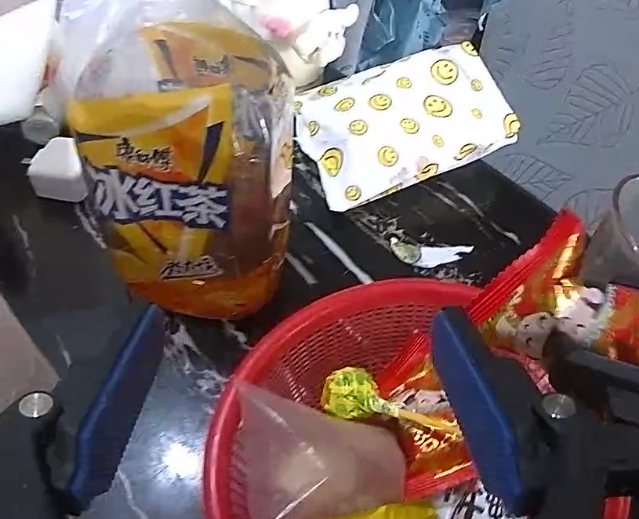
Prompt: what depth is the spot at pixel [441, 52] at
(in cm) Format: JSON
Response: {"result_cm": 36.1}

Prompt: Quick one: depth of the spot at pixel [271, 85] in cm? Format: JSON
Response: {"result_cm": 18.4}

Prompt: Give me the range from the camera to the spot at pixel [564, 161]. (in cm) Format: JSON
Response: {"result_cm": 52.0}

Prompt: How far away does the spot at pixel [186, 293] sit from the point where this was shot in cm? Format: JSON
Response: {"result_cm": 24.6}

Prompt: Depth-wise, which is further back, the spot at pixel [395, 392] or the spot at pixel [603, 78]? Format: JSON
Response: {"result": "spot at pixel [603, 78]"}

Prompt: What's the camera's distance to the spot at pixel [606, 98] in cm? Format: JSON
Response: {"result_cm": 47.0}

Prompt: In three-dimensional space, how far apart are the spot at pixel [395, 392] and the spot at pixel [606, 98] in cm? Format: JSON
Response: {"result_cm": 45.9}

